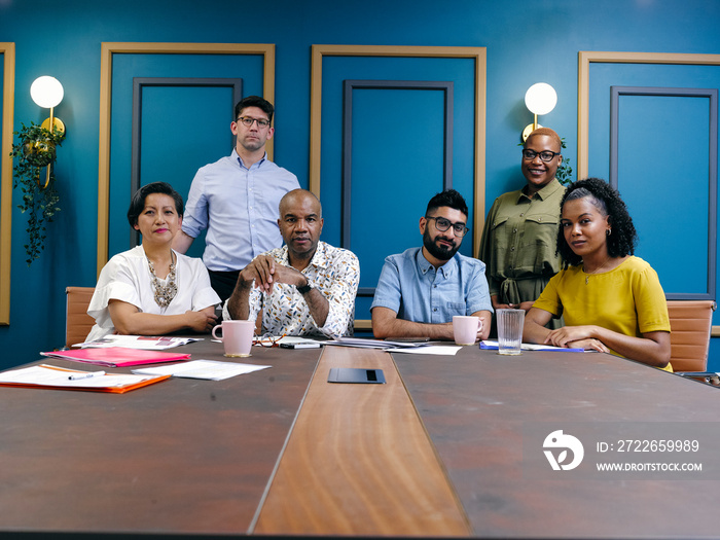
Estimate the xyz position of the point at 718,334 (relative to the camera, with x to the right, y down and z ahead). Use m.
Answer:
(2.33, 0.42, 3.57)

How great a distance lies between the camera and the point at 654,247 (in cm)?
356

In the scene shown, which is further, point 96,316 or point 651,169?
point 651,169

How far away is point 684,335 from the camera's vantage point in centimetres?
217

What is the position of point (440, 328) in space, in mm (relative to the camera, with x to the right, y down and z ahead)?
(298, 217, 2031)

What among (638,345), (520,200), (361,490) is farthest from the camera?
(520,200)

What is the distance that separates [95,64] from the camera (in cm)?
354

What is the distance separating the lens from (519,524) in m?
0.43

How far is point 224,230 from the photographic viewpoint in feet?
10.1

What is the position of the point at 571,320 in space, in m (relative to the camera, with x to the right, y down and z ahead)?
(0.80, 0.19, 2.09)

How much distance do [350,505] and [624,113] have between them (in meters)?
3.77

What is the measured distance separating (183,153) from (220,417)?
3.05 meters

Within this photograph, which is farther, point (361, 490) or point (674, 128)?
point (674, 128)

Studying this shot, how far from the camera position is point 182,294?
2.26m

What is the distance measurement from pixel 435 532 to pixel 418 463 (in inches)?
6.1

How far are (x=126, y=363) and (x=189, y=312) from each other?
845 mm

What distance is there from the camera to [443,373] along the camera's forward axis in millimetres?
1161

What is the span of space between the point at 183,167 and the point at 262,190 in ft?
2.44

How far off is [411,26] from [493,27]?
0.53 m

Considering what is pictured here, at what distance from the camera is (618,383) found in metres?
1.07

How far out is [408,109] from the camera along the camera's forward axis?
3521 millimetres

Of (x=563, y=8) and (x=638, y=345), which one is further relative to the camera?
(x=563, y=8)

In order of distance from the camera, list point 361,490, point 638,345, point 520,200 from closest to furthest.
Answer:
point 361,490 → point 638,345 → point 520,200
